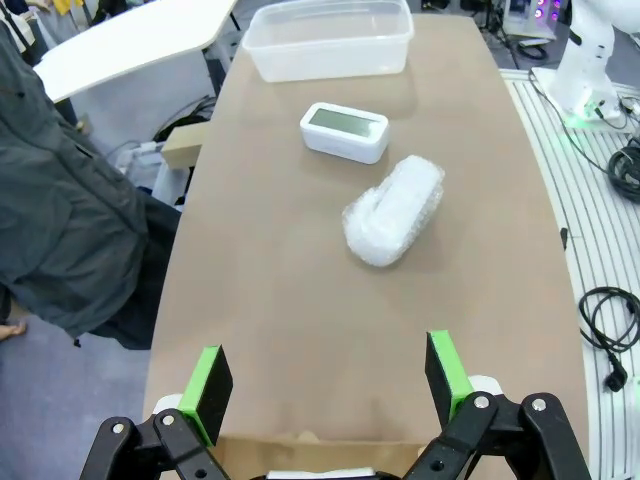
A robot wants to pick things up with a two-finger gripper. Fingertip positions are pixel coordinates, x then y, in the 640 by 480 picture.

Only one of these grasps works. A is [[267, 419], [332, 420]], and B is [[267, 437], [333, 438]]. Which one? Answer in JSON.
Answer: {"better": "B", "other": "slips"}

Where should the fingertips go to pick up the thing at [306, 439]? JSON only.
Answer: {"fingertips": [[299, 451], [300, 421]]}

